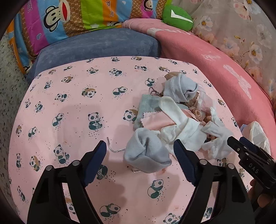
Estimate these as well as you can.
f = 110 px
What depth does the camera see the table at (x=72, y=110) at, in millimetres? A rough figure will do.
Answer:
Maybe 181 millimeters.
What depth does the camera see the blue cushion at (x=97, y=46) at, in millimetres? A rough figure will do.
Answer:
Maybe 378 millimeters.
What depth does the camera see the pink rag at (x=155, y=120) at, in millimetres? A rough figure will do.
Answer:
Maybe 159 millimeters.
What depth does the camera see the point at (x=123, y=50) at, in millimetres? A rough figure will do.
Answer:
Maybe 455 millimeters.
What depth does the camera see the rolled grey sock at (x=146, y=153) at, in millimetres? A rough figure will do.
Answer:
Maybe 109 millimeters.
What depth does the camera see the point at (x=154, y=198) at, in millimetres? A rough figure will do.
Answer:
Maybe 120 millimeters.
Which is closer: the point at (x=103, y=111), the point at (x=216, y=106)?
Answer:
Going with the point at (x=103, y=111).
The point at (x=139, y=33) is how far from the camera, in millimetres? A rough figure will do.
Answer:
Maybe 560 millimeters.
